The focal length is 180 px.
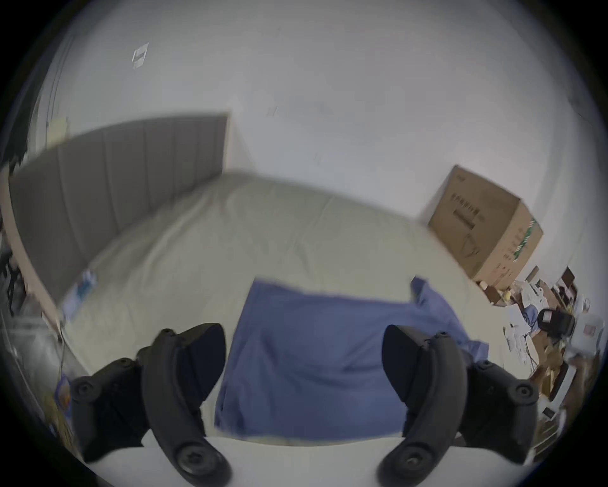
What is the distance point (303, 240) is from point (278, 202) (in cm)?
28.9

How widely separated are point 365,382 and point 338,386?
2.25 inches

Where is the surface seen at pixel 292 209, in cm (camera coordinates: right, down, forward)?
(-5.0, -14.8, 76.4)

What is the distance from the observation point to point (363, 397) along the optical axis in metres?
0.24

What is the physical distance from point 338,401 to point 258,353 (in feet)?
0.55

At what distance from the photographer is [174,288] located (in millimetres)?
332

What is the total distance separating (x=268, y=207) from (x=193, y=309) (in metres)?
0.52

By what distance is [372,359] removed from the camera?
0.30 metres

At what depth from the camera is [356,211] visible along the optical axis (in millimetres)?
933

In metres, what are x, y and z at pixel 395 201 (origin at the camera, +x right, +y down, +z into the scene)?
(0.624, -0.293, 1.115)

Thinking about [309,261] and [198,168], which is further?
[198,168]

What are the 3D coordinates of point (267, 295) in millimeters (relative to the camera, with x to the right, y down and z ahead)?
(-83, 114, 391)

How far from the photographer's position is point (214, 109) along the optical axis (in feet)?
2.79

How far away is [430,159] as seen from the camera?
911mm

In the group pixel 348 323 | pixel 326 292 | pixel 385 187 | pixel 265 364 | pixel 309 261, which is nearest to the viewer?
pixel 265 364

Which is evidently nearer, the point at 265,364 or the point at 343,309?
the point at 265,364

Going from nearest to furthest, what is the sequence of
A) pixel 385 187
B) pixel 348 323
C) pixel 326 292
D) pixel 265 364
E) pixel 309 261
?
pixel 265 364, pixel 348 323, pixel 326 292, pixel 309 261, pixel 385 187

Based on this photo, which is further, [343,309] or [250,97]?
[250,97]

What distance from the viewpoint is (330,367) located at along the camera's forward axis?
0.921 feet

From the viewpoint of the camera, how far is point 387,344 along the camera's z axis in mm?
92

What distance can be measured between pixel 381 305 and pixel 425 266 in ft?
1.24

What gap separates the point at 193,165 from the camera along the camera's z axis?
71.3 cm

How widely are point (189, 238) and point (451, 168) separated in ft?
5.02
